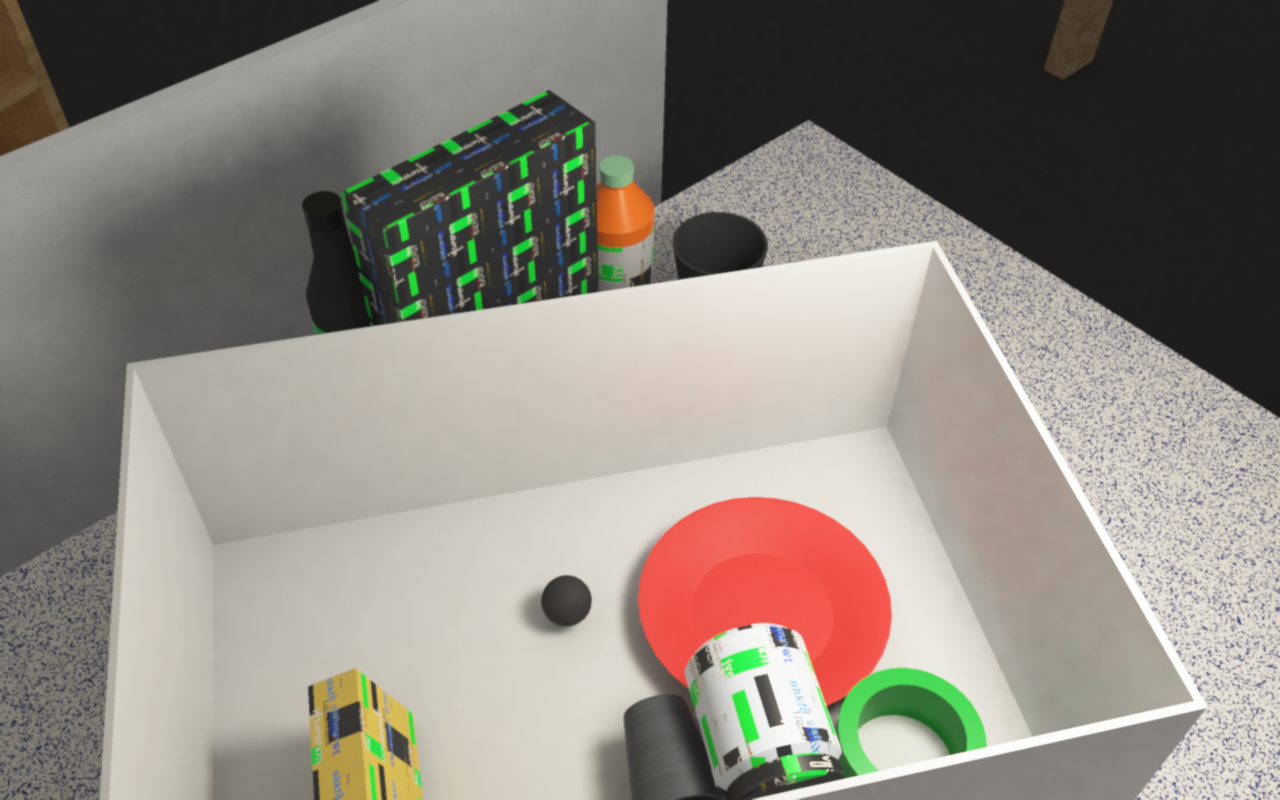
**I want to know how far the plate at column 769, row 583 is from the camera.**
982 mm

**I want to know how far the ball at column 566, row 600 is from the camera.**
931 mm

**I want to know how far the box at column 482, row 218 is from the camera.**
943 mm

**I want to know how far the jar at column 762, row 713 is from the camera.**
786 mm

